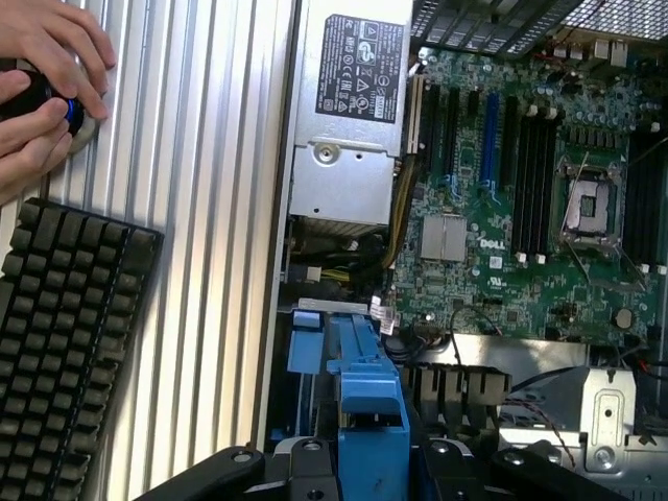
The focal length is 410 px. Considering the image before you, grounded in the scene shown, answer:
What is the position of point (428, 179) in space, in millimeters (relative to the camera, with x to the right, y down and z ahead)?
(94, -75, 406)

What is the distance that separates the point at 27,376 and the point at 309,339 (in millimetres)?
274

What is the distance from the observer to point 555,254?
0.42m

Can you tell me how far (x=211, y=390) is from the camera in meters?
0.41

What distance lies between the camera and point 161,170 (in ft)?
1.32

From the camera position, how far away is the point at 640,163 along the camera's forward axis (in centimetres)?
42.7

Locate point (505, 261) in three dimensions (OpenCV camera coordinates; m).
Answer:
(0.174, 0.006, 0.412)

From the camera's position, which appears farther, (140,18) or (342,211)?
(140,18)

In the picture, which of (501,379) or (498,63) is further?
(498,63)

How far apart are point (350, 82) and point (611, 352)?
0.39 meters

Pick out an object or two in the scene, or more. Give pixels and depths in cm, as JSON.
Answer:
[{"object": "keyboard", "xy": [63, 343], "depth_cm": 35.5}, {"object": "blue carrier", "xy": [371, 402], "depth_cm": 11.3}]

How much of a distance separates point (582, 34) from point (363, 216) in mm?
323

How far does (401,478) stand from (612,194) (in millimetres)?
438

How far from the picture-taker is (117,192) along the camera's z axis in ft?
1.30

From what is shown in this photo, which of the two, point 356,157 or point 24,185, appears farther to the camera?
point 24,185

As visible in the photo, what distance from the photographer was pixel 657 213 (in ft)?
1.40

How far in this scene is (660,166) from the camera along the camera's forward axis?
0.43m

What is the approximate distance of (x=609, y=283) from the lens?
1.386ft
